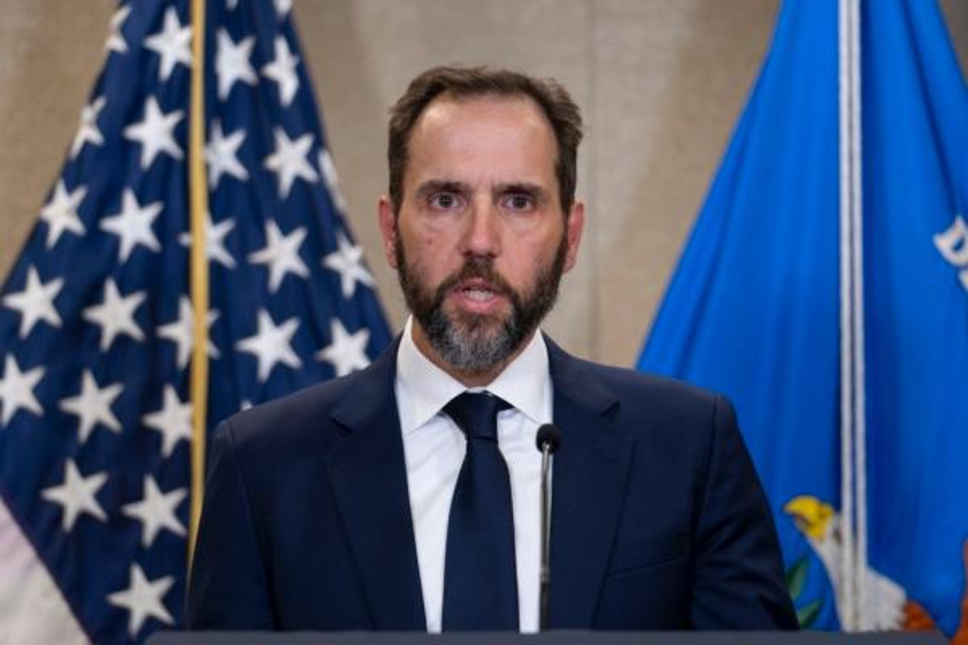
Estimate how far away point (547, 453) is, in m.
2.957
